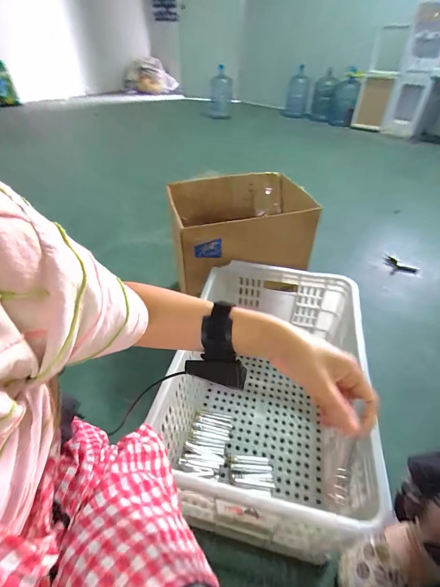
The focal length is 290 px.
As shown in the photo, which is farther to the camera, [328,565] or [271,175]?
[271,175]

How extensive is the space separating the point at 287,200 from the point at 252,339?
2.366 feet

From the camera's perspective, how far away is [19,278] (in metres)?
0.149

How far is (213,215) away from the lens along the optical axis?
3.201ft

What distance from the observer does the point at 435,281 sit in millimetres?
1069

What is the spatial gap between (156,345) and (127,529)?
0.181m

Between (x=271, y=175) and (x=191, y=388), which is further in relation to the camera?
(x=271, y=175)

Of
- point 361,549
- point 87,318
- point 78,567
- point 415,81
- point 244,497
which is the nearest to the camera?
point 87,318

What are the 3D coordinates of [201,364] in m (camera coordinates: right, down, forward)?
(-0.022, 0.084, 0.349)

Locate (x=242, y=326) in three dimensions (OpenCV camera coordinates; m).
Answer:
(0.026, 0.038, 0.337)

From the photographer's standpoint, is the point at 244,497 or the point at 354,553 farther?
the point at 354,553

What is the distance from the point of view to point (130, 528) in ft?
0.898

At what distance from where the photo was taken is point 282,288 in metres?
0.794

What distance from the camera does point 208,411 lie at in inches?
29.58

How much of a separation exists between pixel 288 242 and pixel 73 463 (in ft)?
2.778

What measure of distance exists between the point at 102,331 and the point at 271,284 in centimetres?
62.6

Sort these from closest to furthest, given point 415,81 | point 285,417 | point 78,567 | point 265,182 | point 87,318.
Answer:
point 87,318 < point 78,567 < point 285,417 < point 265,182 < point 415,81

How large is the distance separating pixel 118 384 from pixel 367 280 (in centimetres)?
93.3

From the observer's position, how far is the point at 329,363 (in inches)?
12.20

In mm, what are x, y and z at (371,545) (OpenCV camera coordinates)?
(268, 445, 519)

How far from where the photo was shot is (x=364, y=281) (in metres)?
1.103

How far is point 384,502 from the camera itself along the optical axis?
0.389m

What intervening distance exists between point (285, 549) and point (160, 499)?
1.240ft
